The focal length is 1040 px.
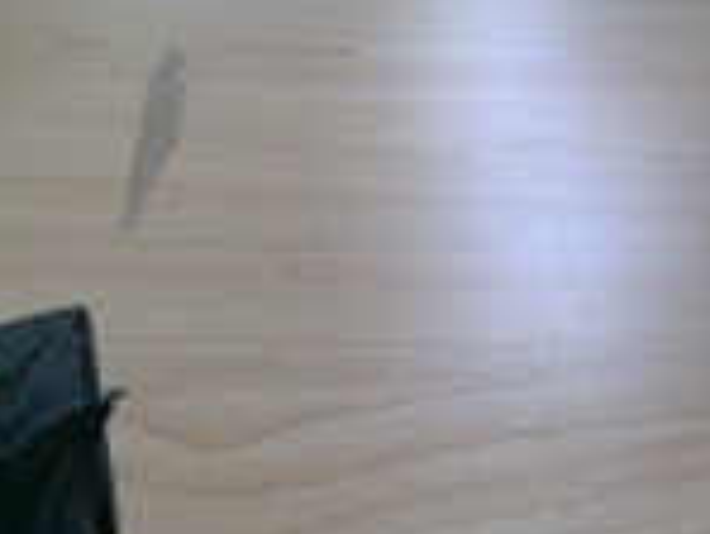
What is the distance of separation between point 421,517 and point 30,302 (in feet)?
0.30

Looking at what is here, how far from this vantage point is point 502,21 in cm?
33.9

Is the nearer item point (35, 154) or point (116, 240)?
point (116, 240)

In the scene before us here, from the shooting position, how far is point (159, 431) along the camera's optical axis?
185 millimetres

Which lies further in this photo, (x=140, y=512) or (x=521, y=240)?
(x=521, y=240)

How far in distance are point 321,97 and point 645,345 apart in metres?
0.12

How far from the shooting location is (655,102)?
0.30 meters

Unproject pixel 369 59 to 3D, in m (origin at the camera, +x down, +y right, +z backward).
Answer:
(-0.061, 0.005, -0.311)

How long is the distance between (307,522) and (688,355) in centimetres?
8.7

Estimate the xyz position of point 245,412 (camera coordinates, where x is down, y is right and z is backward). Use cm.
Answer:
(2.6, -1.9, -19.0)

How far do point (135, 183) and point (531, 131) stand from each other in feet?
0.34

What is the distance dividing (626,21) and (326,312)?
0.627 ft

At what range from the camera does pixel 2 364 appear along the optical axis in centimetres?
8.1

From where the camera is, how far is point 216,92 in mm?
289

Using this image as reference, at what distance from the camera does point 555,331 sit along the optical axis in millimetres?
210

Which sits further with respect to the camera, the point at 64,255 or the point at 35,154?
the point at 35,154

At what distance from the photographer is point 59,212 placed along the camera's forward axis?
240 millimetres

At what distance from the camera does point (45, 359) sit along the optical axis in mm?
84

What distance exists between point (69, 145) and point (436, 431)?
0.13 meters

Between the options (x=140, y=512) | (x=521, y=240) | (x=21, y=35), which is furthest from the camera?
(x=21, y=35)

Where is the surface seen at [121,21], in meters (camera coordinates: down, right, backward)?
(-0.072, -0.067, -0.323)

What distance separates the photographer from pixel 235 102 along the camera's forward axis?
0.28 metres

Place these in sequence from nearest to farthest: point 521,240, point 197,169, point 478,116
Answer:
1. point 521,240
2. point 197,169
3. point 478,116
